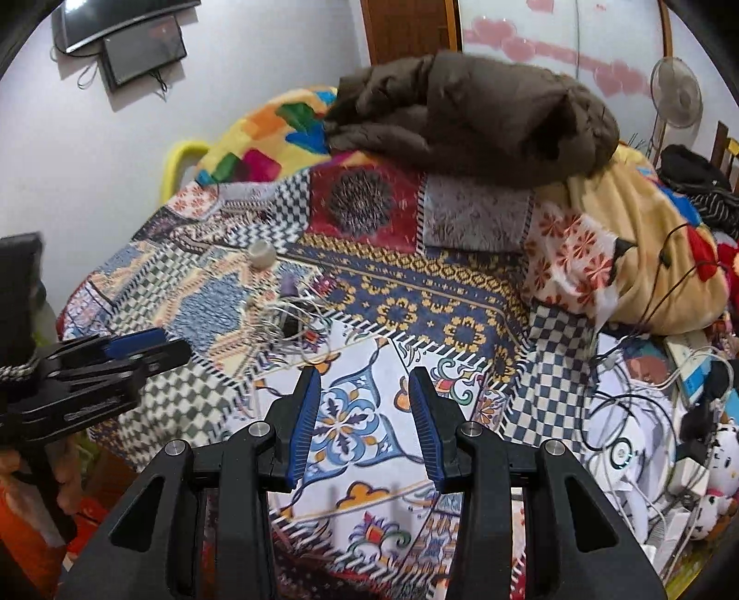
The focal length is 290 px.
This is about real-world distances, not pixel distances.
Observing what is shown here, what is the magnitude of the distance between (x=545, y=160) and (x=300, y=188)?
0.40m

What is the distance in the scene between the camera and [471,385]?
0.749ft

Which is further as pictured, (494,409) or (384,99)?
(384,99)

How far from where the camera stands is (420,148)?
33.5 centimetres

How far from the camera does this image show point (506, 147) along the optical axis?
0.22m

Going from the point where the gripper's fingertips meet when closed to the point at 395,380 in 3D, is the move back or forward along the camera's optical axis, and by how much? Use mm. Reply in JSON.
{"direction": "forward", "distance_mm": 116}

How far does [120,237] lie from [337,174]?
115.2 centimetres

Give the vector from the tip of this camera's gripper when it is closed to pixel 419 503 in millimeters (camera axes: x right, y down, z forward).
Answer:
(43, 113, 45)

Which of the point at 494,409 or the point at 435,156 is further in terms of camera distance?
the point at 435,156

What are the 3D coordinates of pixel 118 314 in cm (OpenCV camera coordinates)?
(-43.3, 1.5, 37.2)

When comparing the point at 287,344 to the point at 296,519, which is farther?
the point at 287,344

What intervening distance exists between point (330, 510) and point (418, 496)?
69 mm

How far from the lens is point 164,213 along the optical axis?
613 millimetres

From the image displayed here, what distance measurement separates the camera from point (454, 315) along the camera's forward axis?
0.906 ft

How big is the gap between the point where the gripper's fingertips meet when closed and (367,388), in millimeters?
121

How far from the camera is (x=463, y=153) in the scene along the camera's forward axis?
0.30 meters

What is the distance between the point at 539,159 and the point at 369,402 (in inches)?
11.41

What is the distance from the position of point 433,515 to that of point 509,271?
0.956 ft

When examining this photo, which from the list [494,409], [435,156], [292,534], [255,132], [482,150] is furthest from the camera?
[255,132]

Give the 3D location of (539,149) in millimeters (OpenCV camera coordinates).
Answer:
(179, -157, 212)

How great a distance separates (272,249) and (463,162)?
275 millimetres

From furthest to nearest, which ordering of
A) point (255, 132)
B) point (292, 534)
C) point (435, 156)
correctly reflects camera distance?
point (255, 132) → point (435, 156) → point (292, 534)

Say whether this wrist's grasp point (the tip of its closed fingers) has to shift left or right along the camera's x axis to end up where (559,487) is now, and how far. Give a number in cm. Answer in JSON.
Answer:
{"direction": "right", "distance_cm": 5.0}

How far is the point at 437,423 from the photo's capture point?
82 millimetres

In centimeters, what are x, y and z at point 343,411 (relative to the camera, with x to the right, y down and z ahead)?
(-1.5, 9.2, 23.3)

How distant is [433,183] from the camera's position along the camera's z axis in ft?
1.20

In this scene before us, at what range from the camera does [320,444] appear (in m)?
0.22
